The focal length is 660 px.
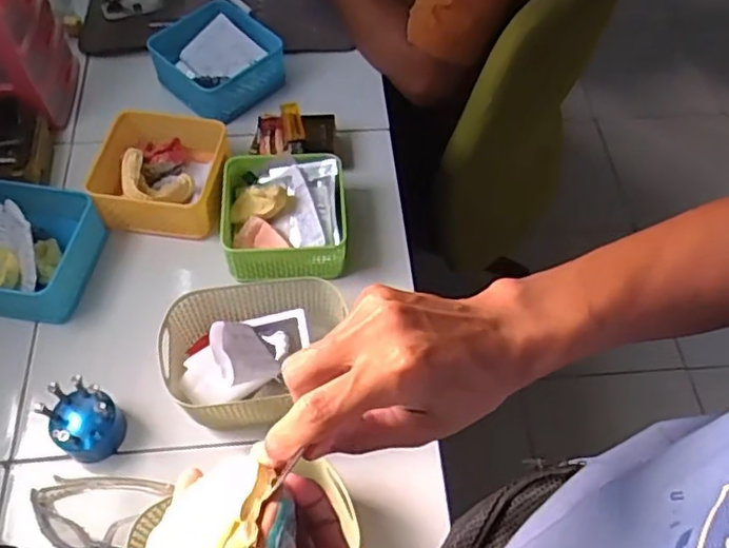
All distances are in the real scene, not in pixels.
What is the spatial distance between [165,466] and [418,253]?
92.6 cm

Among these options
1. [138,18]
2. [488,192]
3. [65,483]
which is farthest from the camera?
[488,192]

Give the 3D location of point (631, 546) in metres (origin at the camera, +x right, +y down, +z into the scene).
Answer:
(0.141, 0.144, 0.350)

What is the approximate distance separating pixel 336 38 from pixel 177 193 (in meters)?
0.346

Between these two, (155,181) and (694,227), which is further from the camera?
(155,181)

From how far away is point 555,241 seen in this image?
63.14 inches

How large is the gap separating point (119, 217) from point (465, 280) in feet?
3.128

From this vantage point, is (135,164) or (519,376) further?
(135,164)

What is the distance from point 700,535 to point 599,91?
1765mm

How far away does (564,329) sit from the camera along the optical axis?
13.78 inches

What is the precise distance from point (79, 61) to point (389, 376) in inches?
31.60

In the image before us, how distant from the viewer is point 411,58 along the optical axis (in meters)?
0.859

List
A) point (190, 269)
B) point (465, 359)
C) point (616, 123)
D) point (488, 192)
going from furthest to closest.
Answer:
point (616, 123)
point (488, 192)
point (190, 269)
point (465, 359)

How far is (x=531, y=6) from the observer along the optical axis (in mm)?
840

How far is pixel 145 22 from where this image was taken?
0.933m

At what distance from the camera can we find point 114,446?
0.617 m

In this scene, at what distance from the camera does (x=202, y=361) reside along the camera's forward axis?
56.8cm

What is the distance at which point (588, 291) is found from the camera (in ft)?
1.183

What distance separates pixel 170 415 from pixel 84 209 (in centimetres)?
24.2

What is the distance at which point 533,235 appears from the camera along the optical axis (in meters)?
1.487

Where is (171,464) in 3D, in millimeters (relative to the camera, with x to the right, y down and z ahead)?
(-180, 177, 616)

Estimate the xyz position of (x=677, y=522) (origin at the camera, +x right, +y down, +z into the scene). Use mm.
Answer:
(154, 122, 326)

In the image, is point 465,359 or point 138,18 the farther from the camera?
point 138,18
